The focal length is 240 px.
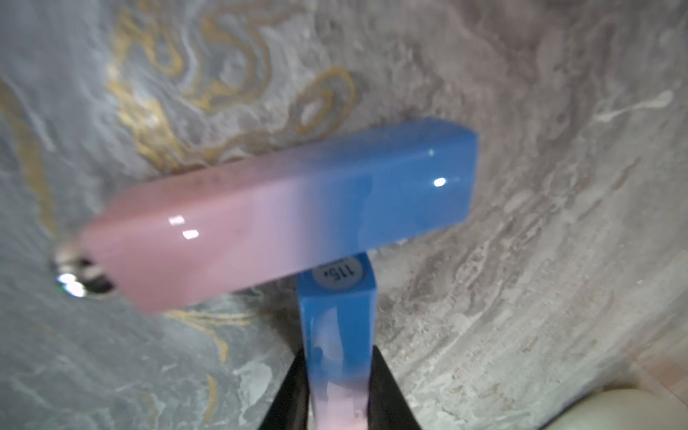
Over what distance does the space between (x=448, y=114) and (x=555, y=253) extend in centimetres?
8.3

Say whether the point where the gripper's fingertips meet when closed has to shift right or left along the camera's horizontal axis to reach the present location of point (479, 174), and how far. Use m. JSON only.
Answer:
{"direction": "right", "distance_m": 0.042}

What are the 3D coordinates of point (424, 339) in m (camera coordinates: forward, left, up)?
(0.107, -0.038, -0.050)

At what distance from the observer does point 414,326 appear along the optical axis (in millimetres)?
100

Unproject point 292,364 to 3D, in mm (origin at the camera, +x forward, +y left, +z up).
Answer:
(81, 15, -46)

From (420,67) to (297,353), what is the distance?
3.63 inches

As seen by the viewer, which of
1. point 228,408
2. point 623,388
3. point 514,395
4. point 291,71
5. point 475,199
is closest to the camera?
point 291,71

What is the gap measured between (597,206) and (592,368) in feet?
0.559

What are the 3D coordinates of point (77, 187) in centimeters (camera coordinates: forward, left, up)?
(5.0, 5.4, 0.6)

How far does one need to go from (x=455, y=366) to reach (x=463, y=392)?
36mm

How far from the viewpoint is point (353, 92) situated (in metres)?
0.053

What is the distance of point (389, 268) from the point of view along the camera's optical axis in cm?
8.1

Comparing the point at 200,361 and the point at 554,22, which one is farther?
the point at 200,361

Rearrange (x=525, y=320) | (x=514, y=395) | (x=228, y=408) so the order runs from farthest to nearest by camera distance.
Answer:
1. (x=514, y=395)
2. (x=525, y=320)
3. (x=228, y=408)

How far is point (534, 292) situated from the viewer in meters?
0.110

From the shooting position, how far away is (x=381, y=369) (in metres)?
0.078

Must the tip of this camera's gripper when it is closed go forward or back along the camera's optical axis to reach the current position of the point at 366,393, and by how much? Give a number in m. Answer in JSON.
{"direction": "back", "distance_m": 0.017}

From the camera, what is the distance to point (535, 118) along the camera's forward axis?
6.6 cm

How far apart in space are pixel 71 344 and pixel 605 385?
35.6 cm

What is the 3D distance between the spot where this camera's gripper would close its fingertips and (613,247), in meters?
0.129

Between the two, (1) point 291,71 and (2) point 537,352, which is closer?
(1) point 291,71

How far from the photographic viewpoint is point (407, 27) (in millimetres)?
49

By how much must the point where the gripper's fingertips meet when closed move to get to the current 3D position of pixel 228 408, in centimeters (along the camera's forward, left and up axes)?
(0.2, 4.5, -2.1)

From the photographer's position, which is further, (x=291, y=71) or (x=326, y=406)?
(x=326, y=406)

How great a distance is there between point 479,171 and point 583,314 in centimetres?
12.9

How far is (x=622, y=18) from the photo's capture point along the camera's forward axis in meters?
0.059

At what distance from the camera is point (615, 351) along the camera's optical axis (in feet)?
0.570
